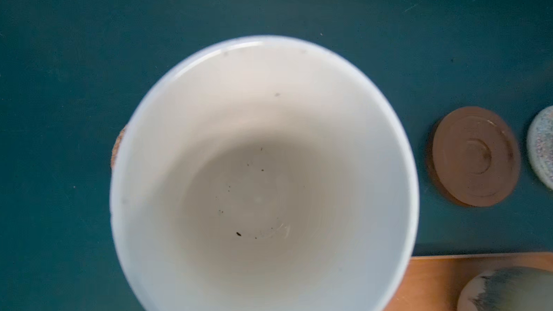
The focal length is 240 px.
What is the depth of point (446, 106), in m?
0.281
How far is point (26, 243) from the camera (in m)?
0.224
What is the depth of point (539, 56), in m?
0.300
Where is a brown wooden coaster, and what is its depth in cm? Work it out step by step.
Location: (473, 163)
Edges: (466, 205), (482, 108)
Size in pixels = √((482 - 466)² + (205 - 108)²) = 98 px
Real size ≈ 11.0 cm
Distance = focal length · real size / size in pixels = 240 · 11.0 / 98 = 26.9 cm
